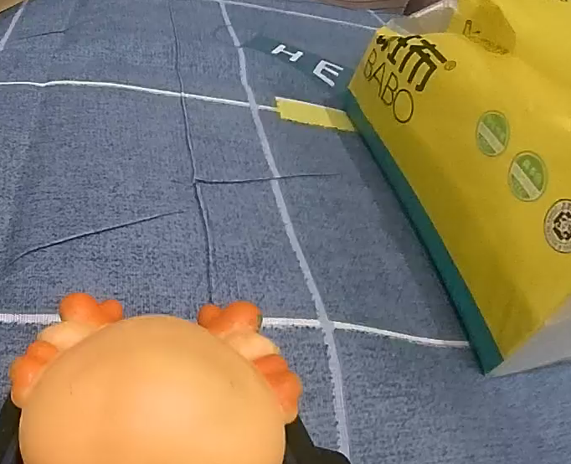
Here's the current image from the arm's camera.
Need to know if the spot at pixel (266, 48) is further from the camera than the spot at pixel (393, 154). Write 1 for yes and 0 for no.
1

The spot at pixel (95, 28) is how far from the camera in m? No need to be exact.
0.25 metres

Work out how much farther the spot at pixel (239, 70) lies from the camera than the spot at pixel (562, 415) does. Report lengths in m. No need to be exact.
0.09 metres

For this image, determine the depth of the spot at pixel (338, 152). Report lengths in m. No need to be exact.
0.23 metres

How far is the spot at pixel (232, 77) from me, looking through this camera in m? No need to be exact.
0.24 metres

The spot at pixel (266, 48) is how far from the spot at pixel (393, 154) in m? No need to be exact.
0.11 metres

How far is the spot at pixel (239, 70) from the spot at pixel (338, 152) in m? No need to be exact.
0.07 metres

